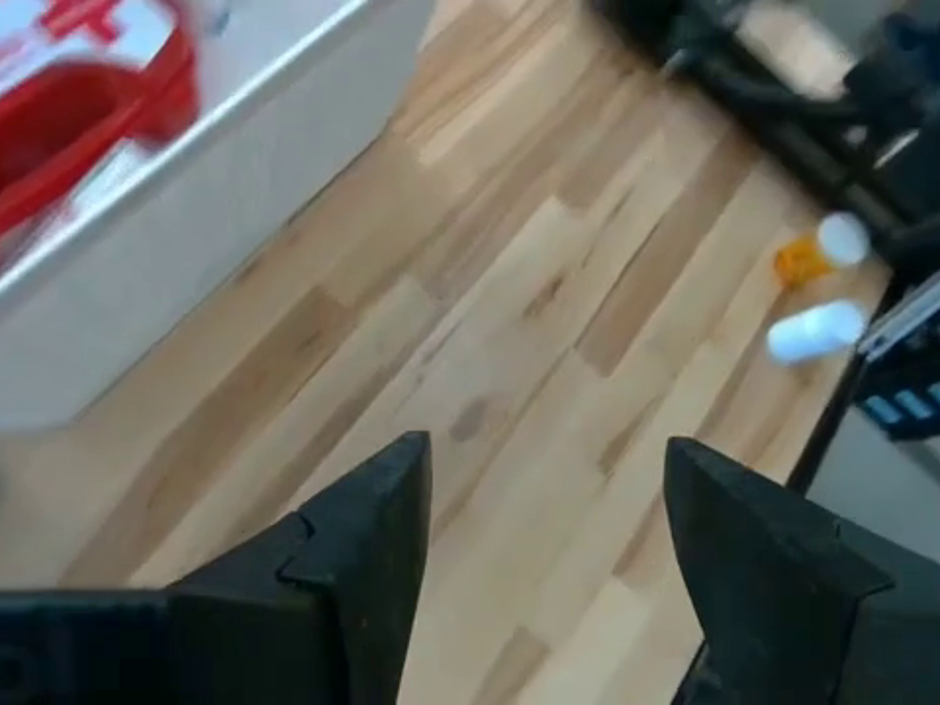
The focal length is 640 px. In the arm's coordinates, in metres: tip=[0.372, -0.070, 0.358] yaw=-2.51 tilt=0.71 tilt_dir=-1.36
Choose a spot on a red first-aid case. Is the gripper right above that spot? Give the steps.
Red first-aid case: at (16, 138)
Going straight down, the gripper lands at: (343, 528)
Gap right in the image ≈ -0.208 m
Gap up in the image ≈ 0.214 m
Image right, in the arm's axes = (cos(yaw), sin(yaw)) = (cos(-2.51), sin(-2.51)) = (-0.807, -0.590)
Image up, in the arm's axes = (-sin(yaw), cos(yaw)) = (0.590, -0.807)
Move = gap right × image right + gap up × image up = -0.208 × (-0.807, -0.590) + 0.214 × (0.590, -0.807) = (0.294, -0.050) m
Target = tip + move = (0.372, -0.070) + (0.294, -0.050) = (0.666, -0.120) m
Distance to move = √(0.294² + (-0.050)²) = 0.298 m
Lined up (within 0.02 m)? 0.298 ≥ 0.02, so no
